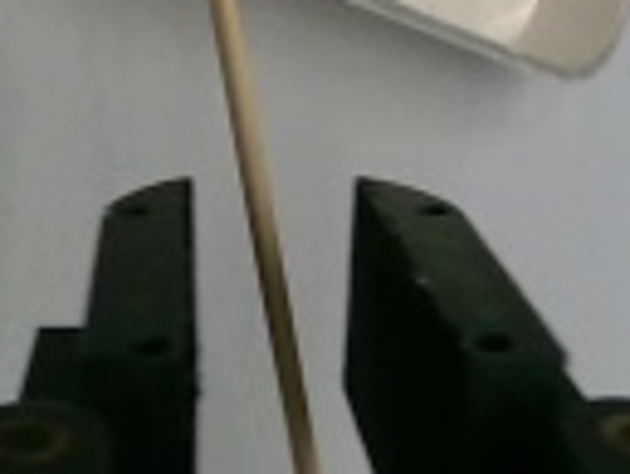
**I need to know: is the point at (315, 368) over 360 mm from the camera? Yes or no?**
No.

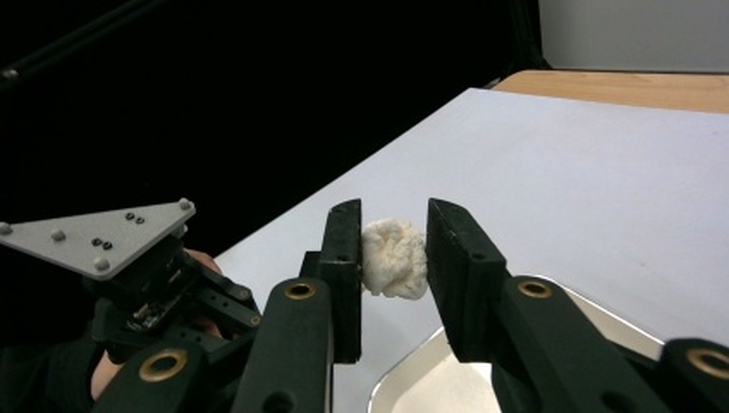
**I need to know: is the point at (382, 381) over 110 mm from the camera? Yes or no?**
Yes.

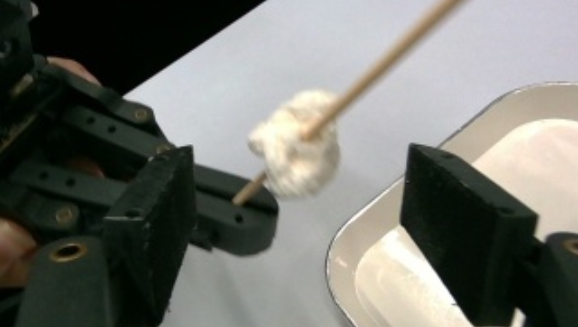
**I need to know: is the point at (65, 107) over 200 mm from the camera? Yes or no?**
No.

